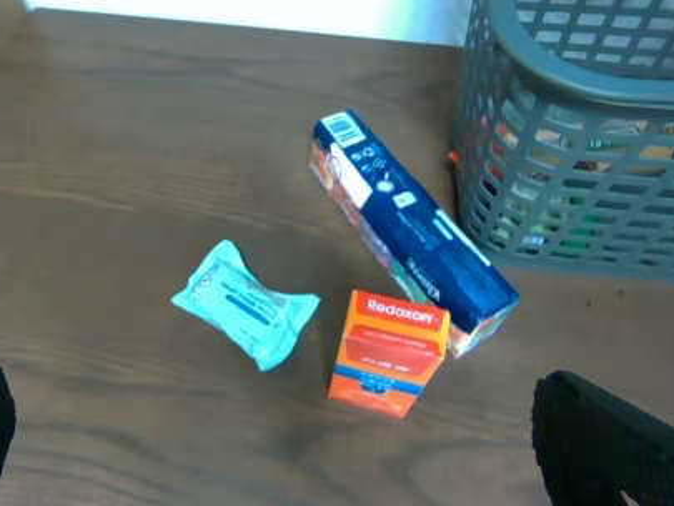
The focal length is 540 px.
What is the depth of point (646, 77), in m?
0.601
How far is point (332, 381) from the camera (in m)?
0.448
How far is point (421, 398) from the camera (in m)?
0.478
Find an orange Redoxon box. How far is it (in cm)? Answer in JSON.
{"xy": [393, 347], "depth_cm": 36.4}
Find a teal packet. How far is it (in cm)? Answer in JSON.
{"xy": [260, 315], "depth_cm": 48.7}
